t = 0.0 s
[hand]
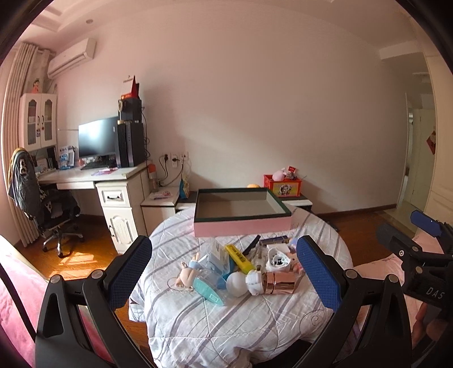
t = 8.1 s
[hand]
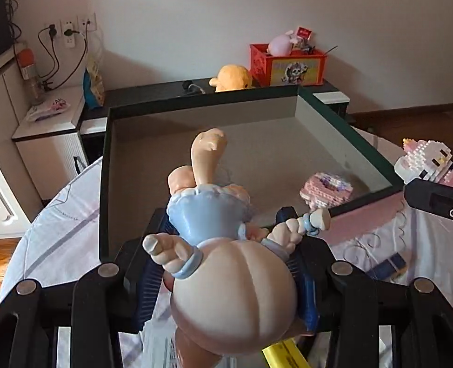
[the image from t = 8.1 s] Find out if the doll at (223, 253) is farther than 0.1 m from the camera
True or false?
False
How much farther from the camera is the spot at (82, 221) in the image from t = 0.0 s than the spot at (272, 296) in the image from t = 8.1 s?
1.638 m
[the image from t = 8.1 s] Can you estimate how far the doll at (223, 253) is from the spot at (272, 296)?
~0.018 m
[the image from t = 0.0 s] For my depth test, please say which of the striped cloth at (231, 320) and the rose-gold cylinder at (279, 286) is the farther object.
The rose-gold cylinder
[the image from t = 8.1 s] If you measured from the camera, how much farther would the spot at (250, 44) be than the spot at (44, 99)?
~0.232 m
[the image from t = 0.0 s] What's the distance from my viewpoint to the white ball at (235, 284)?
~0.273 m
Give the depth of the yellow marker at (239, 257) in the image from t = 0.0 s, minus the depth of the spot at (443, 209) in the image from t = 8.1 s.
0.218 m
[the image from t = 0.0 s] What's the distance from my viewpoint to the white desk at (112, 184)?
~1.088 m
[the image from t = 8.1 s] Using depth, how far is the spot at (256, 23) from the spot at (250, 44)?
~0.118 m
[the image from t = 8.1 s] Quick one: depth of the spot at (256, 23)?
~1.233 m
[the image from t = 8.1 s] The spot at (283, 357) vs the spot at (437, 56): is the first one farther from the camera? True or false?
False
